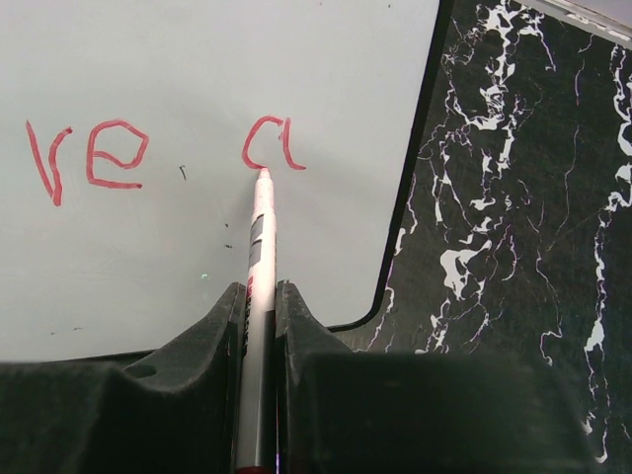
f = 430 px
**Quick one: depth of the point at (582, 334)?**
Maybe 13.9 inches.

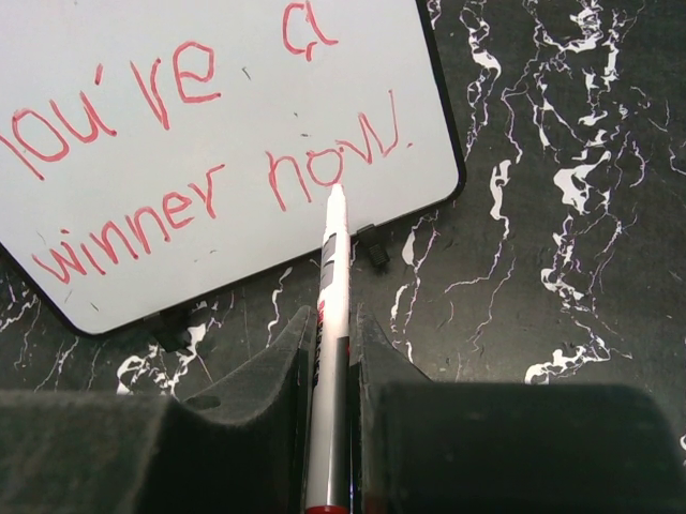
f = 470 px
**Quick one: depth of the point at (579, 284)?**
Maybe 12.2 inches.

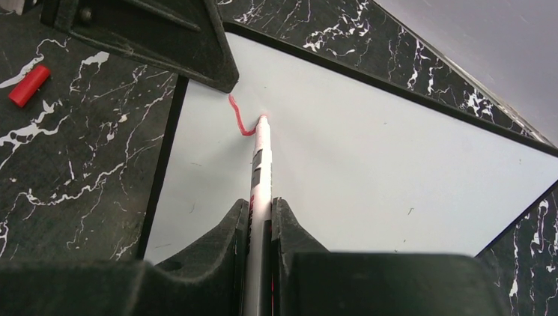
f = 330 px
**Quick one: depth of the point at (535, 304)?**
Maybe 18.2 inches.

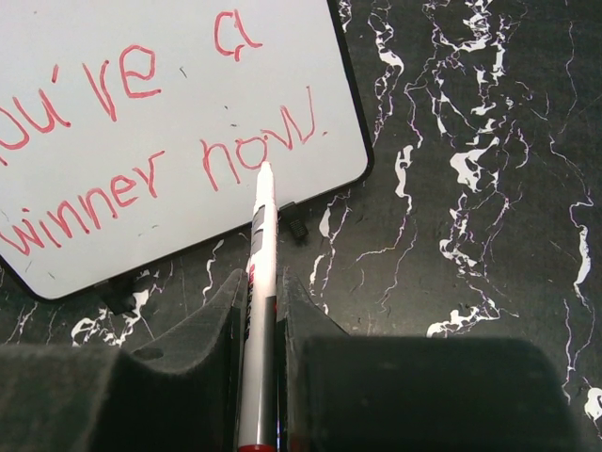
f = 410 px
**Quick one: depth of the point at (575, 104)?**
Maybe 14.4 inches.

